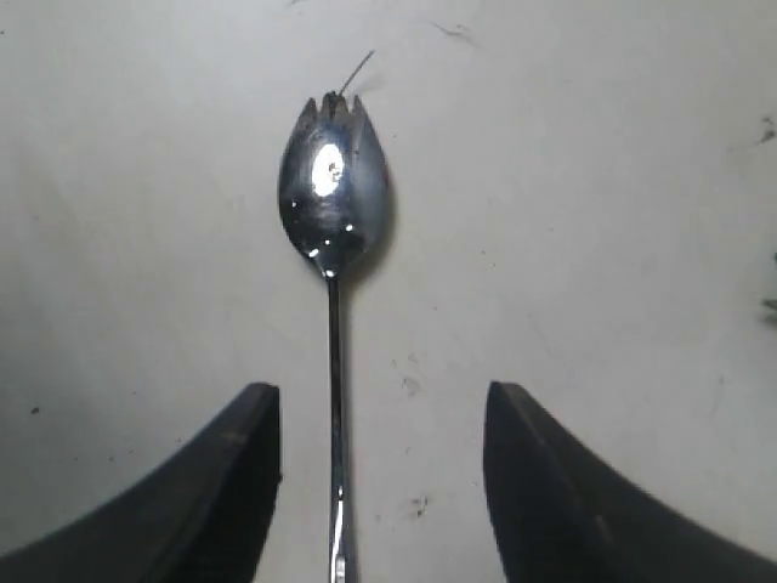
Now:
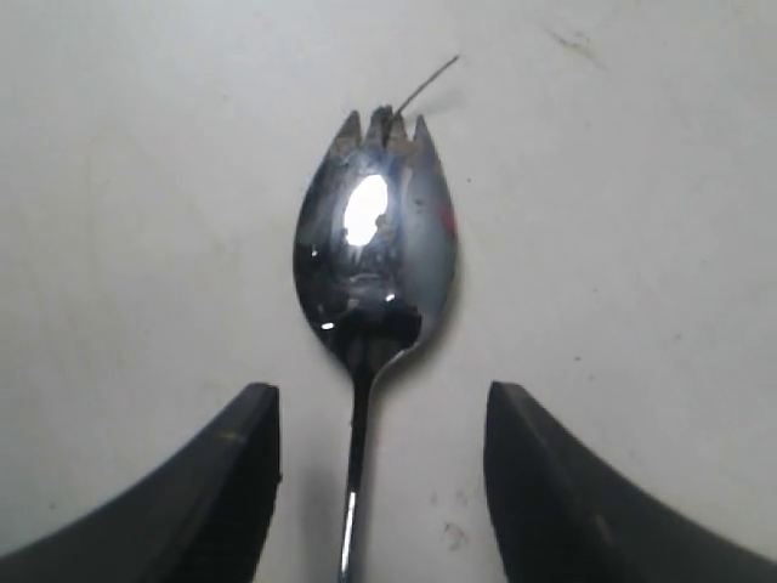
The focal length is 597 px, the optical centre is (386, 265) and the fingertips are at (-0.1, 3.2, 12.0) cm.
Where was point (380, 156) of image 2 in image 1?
[328, 123]
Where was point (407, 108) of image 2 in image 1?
[346, 91]
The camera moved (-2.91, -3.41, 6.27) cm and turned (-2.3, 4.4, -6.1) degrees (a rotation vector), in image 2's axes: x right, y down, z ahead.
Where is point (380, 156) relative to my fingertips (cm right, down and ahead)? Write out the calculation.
Same point in image 1: (328, 123)
Lens distortion: small
With the camera's turn undone = (328, 123) rotated by (2.3, -4.4, 6.1) degrees = (298, 88)
Shift in x = 298 - 380 = -82 px
Pixels from centre = 298 - 386 = -88 px
Depth = (focal length × move right - pixels from centre × move ahead) / shift = (597 × (-2.91) - (-88) × 6.27) / (-82) = (-1737.27 - (-551.76)) / (-82) = -1185.51 / (-82) = 14.5 cm
Right of the camera = (x - centre x) × depth / focal length = (380 - 386) × 14.5 / 597 = -0.1 cm
Down from the camera = (y - centre y) × depth / focal length = (156 - 265) × 14.5 / 597 = -2.6 cm
From the fingertips = (right, down, depth) - fingertips = (-0.1, -2.6, 14.5) - (-0.1, 3.2, 12.0) = (0.0, -5.8, 2.5) cm
Would the fingertips close on that exact spot? no
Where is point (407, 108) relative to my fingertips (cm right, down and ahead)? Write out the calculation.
Same point in image 1: (346, 91)
Lens distortion: small
With the camera's turn undone = (346, 91) rotated by (2.3, -4.4, 6.1) degrees = (319, 58)
Shift in x = 319 - 407 = -88 px
Pixels from centre = 319 - 386 = -67 px
Depth = (focal length × move right - pixels from centre × move ahead) / shift = (597 × (-2.91) - (-67) × 6.27) / (-88) = (-1737.27 - (-420.09)) / (-88) = -1317.18 / (-88) = 15.0 cm
Right of the camera = (x - centre x) × depth / focal length = (407 - 386) × 15.0 / 597 = 0.5 cm
Down from the camera = (y - centre y) × depth / focal length = (108 - 265) × 15.0 / 597 = -3.9 cm
From the fingertips = (right, down, depth) - fingertips = (0.5, -3.9, 15.0) - (-0.1, 3.2, 12.0) = (0.6, -7.1, 3.0) cm
Would the fingertips close on that exact spot? no
